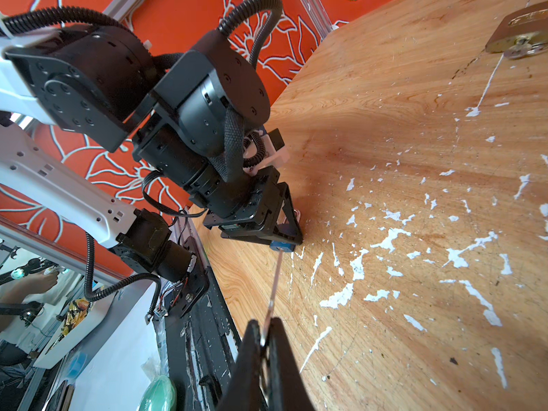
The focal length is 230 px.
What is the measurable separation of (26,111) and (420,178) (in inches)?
14.15

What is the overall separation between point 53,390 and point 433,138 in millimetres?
920

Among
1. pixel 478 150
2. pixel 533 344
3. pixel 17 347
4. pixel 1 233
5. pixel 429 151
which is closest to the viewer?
pixel 533 344

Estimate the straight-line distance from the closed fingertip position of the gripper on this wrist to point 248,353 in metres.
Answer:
0.022

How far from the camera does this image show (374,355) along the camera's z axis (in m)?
0.187

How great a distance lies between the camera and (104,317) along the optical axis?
64.4 cm

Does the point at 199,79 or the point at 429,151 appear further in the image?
the point at 429,151

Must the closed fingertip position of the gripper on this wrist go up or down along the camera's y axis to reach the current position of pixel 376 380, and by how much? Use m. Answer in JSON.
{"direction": "down", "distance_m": 0.074}

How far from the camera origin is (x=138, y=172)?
659mm

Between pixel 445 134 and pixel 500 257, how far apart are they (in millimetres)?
139

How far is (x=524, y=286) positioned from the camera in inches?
6.15

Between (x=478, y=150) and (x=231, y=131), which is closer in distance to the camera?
(x=231, y=131)

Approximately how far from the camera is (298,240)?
0.998 feet

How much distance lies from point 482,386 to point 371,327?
69mm

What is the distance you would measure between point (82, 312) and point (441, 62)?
1121 millimetres

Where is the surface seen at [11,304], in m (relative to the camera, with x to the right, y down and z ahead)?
(-1.149, 0.408, 0.973)

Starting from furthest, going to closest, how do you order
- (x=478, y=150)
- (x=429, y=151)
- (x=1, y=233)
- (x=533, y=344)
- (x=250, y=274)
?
(x=1, y=233) > (x=250, y=274) > (x=429, y=151) > (x=478, y=150) > (x=533, y=344)

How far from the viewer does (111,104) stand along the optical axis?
16.0 cm

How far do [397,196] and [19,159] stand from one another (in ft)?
1.508

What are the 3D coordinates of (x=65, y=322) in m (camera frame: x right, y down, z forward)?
(-0.704, 0.370, 0.760)

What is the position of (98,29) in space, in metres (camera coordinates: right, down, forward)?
(-0.139, -0.131, 0.173)

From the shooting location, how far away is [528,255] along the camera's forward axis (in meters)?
0.163

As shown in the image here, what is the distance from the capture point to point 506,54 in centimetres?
25.8

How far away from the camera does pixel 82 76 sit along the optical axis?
146mm

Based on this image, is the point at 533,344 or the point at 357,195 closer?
the point at 533,344

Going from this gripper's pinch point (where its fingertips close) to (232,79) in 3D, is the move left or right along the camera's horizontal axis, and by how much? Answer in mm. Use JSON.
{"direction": "left", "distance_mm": 24}

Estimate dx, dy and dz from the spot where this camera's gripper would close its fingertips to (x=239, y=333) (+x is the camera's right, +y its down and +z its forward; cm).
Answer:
(-3.8, 10.0, 19.2)
